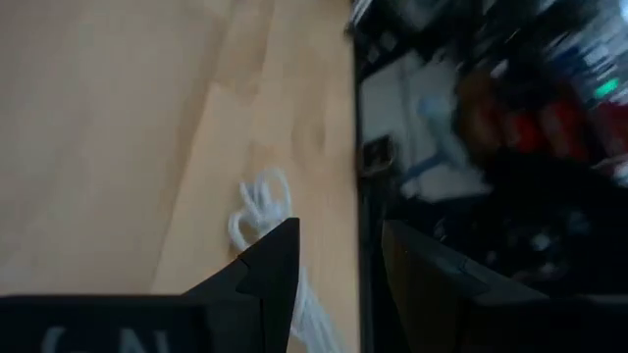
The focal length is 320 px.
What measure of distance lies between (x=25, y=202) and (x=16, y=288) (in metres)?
0.037

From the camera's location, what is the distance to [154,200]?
0.602ft

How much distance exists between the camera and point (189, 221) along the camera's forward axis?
0.641 ft

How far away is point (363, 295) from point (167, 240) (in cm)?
18.8

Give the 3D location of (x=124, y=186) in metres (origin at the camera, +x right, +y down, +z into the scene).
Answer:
(-0.106, 0.004, 0.174)

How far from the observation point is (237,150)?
0.241 meters

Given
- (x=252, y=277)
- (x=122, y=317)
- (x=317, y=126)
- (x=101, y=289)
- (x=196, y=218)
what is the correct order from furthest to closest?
(x=317, y=126) → (x=196, y=218) → (x=101, y=289) → (x=252, y=277) → (x=122, y=317)

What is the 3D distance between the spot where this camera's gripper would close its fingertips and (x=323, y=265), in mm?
168

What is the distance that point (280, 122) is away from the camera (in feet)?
0.940

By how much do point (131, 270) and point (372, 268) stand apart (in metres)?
0.222

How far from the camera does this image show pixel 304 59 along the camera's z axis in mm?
348

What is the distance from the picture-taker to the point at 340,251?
0.291 meters

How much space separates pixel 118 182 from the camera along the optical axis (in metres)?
0.172

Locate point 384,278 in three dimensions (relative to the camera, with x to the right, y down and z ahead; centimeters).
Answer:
(7.0, 10.3, 32.8)

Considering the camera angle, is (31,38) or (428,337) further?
(31,38)

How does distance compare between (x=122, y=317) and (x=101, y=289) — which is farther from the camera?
(x=101, y=289)

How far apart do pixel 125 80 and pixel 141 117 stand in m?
0.024

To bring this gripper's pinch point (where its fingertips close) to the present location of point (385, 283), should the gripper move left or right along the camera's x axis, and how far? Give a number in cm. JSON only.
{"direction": "right", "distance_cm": 6.1}

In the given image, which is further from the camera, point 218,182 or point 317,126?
point 317,126

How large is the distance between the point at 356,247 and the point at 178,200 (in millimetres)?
179

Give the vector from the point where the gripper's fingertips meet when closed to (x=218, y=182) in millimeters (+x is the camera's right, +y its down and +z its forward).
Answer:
(-78, -17, 109)

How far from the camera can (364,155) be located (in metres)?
0.376

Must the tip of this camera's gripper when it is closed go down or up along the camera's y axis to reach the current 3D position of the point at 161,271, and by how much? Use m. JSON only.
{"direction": "down", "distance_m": 0.032}

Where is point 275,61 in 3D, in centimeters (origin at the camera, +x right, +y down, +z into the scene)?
(-4.0, -11.5, 30.9)

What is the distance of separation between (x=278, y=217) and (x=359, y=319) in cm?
12.1

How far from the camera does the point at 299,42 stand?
0.353 meters

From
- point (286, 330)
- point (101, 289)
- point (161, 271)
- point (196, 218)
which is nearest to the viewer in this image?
point (286, 330)
